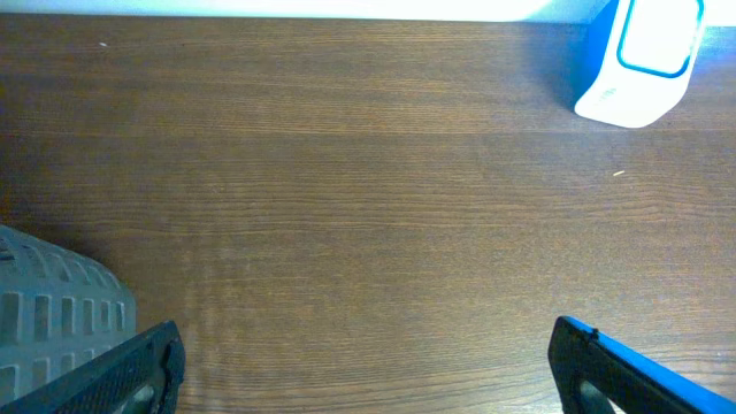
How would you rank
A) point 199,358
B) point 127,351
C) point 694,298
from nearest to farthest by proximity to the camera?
point 127,351 → point 199,358 → point 694,298

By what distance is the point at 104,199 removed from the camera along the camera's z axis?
366 mm

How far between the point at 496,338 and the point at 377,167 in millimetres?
207

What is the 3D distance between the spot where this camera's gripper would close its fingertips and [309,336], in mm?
273

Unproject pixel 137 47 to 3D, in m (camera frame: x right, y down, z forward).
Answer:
(-0.259, -0.178, 0.411)

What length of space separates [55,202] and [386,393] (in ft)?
1.209

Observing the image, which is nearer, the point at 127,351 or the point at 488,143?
the point at 127,351

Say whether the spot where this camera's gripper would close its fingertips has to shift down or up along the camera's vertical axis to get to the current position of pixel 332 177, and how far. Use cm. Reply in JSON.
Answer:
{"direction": "up", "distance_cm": 6.5}

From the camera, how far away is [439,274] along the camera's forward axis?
372mm

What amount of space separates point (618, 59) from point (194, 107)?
440 millimetres

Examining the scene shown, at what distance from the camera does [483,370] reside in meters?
0.351

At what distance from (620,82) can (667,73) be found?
1.84 inches

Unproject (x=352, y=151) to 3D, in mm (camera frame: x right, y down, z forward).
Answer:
(-19, -60, 398)

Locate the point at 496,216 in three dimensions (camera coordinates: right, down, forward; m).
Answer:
(0.132, 0.009, 0.391)

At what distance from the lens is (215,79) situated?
1.338 feet

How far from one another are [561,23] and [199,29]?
0.436 metres

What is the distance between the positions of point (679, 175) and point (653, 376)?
468mm

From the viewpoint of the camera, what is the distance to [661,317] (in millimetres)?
376

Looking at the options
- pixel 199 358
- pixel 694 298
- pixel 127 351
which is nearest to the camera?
pixel 127 351

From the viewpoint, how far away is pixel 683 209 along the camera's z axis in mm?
409

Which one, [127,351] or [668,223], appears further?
[668,223]

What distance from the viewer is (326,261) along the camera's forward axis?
0.367m

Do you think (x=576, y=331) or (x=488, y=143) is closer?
(x=576, y=331)

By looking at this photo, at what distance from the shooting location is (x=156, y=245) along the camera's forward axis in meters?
0.359

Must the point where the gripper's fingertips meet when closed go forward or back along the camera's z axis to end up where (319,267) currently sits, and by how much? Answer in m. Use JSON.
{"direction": "forward", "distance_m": 0.269}

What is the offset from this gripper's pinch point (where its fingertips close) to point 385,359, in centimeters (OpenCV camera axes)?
(1.6, 10.7, 25.2)

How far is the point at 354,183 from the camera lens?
38.9 centimetres
